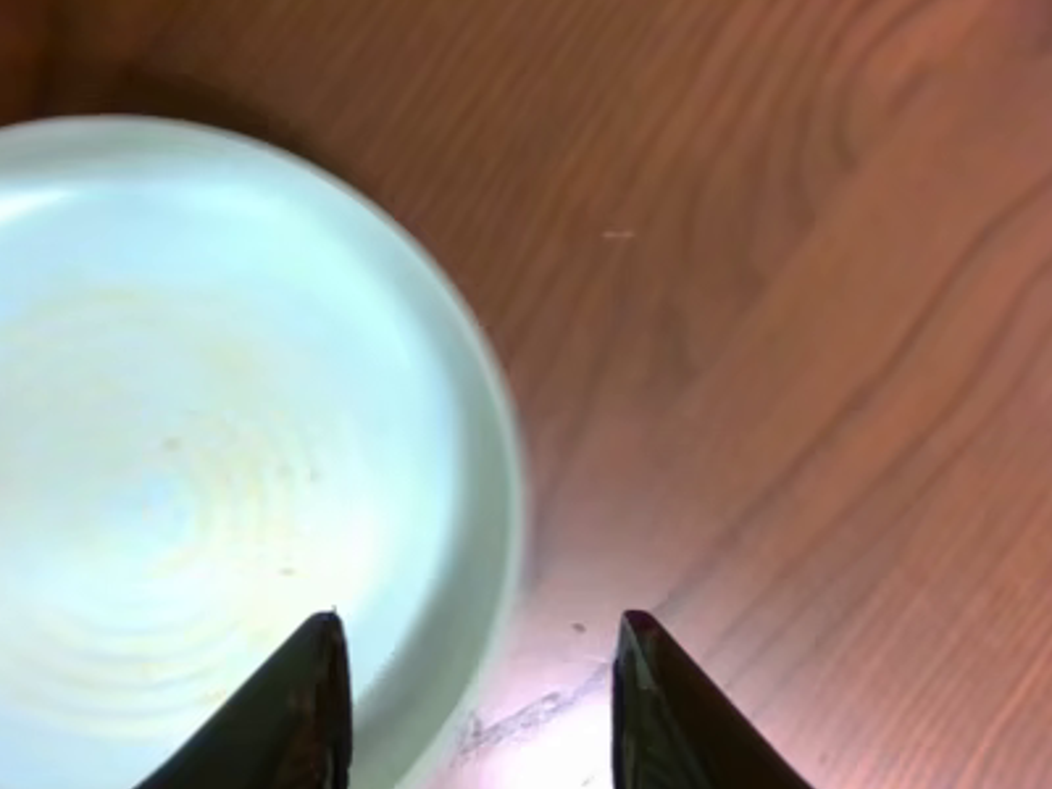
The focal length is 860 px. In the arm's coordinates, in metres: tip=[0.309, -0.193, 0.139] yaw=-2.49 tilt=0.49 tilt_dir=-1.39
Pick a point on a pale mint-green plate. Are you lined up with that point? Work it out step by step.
Pale mint-green plate: pixel (88, 485)
Spot straight below the gripper: (350, 501)
Gap right in the image ≈ -0.068 m
Gap up in the image ≈ 0.007 m
Image right, in the arm's axes = (cos(yaw), sin(yaw)) = (cos(-2.49), sin(-2.49)) = (-0.795, -0.606)
Image up, in the arm's axes = (-sin(yaw), cos(yaw)) = (0.606, -0.795)
Move = gap right × image right + gap up × image up = -0.068 × (-0.795, -0.606) + 0.007 × (0.606, -0.795) = (0.058, 0.036) m
Target = tip + move = (0.309, -0.193) + (0.058, 0.036) = (0.367, -0.157) m
Length of the move = √(0.058² + 0.036²) = 0.068 m
Lined up (within 0.02 m)? 0.068 ≥ 0.02, so no
